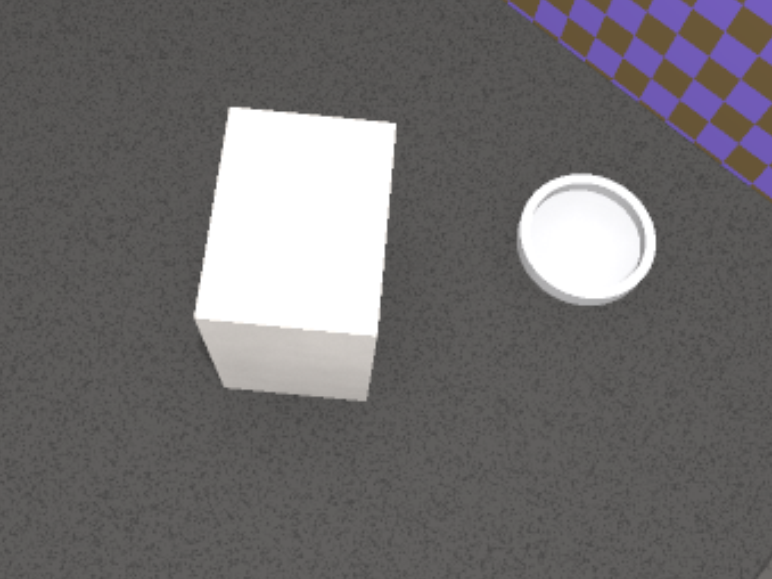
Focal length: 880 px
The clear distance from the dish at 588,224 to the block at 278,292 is 51 mm.
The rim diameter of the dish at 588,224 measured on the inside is 43 mm.
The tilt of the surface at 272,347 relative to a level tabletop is 90°.
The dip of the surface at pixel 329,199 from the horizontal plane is 0°.
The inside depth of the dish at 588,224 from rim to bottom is 6 mm.
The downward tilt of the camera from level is 69°.
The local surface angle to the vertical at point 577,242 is 90°.
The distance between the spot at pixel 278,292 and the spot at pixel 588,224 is 144 mm.
